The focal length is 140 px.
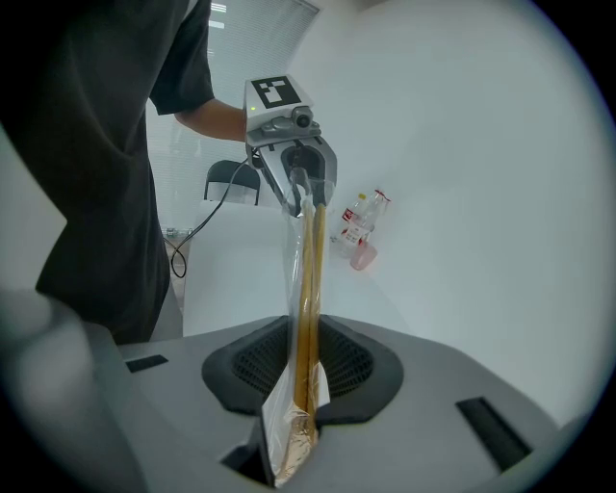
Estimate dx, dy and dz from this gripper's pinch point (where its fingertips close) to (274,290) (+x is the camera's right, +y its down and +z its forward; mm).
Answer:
(-76, 64, 253)

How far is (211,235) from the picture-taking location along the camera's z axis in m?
0.413

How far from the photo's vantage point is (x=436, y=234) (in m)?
0.363

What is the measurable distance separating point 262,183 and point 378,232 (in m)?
1.124

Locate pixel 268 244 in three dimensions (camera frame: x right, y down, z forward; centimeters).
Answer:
(-13.5, -0.2, 49.3)

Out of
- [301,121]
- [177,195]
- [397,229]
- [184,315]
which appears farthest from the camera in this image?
[177,195]

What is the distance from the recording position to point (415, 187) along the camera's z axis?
0.409 meters

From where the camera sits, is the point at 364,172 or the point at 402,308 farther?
the point at 364,172

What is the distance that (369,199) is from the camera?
21.07 inches

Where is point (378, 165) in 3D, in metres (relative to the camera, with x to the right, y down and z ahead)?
(0.292, -0.324, 0.514)

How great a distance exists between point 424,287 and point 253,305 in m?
0.514

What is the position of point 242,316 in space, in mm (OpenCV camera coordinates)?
(-137, 151, 274)

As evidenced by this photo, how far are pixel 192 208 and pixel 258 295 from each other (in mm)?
1403

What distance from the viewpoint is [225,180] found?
1.101 m

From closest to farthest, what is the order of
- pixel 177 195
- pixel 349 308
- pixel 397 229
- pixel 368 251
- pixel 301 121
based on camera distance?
pixel 301 121
pixel 349 308
pixel 397 229
pixel 368 251
pixel 177 195

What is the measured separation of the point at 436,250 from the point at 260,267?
0.539 m

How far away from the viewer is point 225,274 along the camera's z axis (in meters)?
0.334

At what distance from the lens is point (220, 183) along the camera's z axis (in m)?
1.125

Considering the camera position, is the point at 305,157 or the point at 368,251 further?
the point at 368,251

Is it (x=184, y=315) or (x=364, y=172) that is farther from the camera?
(x=364, y=172)

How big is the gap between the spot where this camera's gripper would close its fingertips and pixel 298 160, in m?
0.196

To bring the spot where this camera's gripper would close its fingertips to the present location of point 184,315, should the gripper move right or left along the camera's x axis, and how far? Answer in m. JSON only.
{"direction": "left", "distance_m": 0.233}

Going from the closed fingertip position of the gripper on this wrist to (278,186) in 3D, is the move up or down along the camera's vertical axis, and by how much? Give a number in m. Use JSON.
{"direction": "up", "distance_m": 0.119}

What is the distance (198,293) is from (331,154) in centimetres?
36.7

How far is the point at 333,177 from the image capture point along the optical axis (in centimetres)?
17.7

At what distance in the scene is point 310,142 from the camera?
0.567 ft

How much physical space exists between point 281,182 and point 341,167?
0.640 meters
